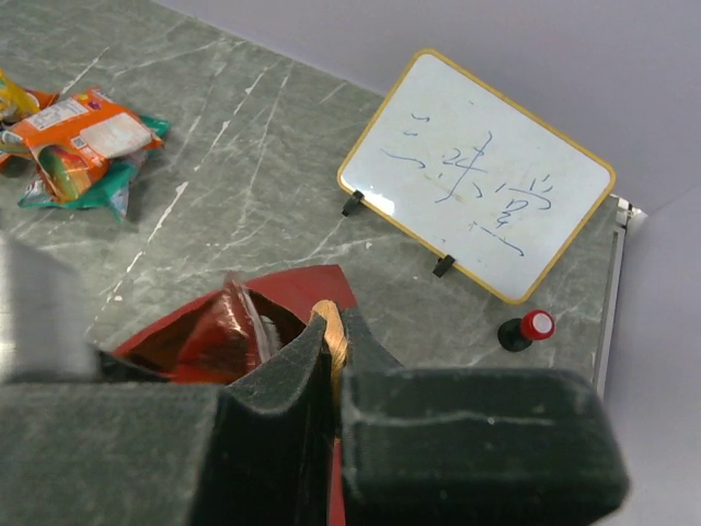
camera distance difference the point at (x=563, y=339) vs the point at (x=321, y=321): 17.8 inches
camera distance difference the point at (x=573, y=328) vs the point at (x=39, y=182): 3.1 inches
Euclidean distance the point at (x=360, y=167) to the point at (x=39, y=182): 15.3 inches
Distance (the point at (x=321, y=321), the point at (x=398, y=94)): 19.4 inches
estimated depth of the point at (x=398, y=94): 21.9 inches
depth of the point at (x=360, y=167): 22.4 inches
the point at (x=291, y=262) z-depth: 22.0 inches
